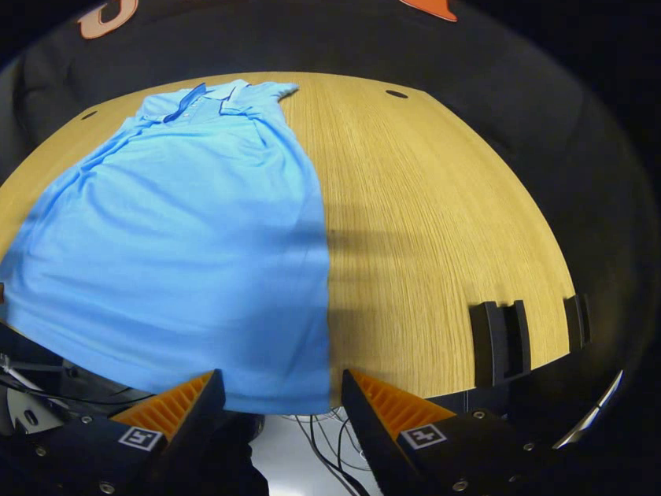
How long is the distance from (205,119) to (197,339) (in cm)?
32.3

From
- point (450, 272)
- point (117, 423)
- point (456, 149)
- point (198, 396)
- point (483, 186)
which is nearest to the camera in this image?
point (117, 423)

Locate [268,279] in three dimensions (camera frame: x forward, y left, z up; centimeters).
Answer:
(15.6, 3.9, -2.3)

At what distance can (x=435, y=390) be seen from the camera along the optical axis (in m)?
0.13

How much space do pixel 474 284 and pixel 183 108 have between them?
465mm

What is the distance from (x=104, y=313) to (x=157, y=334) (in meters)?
0.05

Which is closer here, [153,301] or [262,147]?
[153,301]

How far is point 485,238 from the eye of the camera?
0.22 meters

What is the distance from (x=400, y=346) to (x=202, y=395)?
12.2cm

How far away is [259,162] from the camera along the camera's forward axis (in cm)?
22.4

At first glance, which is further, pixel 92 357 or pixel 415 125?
pixel 415 125

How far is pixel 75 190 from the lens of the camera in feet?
0.56

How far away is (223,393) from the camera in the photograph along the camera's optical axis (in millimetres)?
108

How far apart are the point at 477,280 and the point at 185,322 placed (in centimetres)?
22.6

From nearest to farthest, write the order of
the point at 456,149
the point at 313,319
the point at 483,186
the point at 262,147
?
the point at 313,319
the point at 262,147
the point at 483,186
the point at 456,149

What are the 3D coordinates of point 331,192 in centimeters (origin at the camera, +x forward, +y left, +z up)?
(22.0, -0.2, 5.6)

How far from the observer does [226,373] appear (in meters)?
0.12

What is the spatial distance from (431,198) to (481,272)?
9.5cm

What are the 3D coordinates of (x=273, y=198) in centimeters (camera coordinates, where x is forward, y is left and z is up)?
(19.8, 4.5, 4.7)

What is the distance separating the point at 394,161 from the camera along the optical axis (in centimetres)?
26.8

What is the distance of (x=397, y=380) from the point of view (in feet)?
0.44

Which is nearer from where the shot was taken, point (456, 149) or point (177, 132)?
point (177, 132)

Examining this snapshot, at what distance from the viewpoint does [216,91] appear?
351mm
